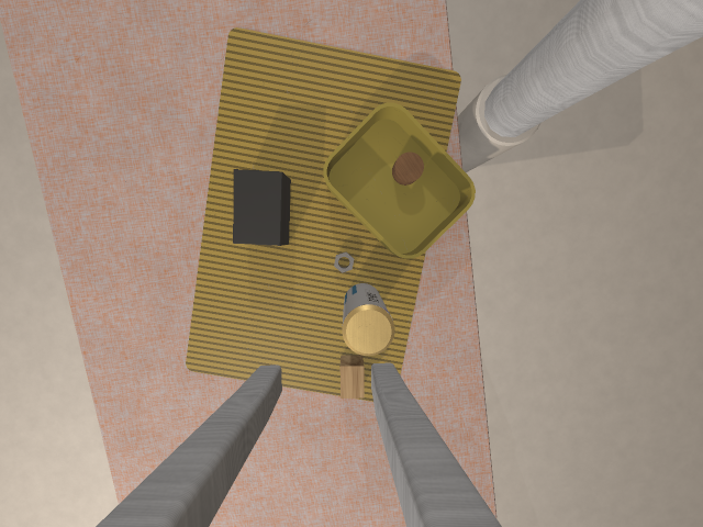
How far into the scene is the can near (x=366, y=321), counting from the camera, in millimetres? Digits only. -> 281
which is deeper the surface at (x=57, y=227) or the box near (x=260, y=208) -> surface at (x=57, y=227)
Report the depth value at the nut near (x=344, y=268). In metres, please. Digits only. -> 0.396
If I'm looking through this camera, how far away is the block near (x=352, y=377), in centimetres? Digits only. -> 38.8
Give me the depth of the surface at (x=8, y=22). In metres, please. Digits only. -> 0.375
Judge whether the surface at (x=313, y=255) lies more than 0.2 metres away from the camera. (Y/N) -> Y
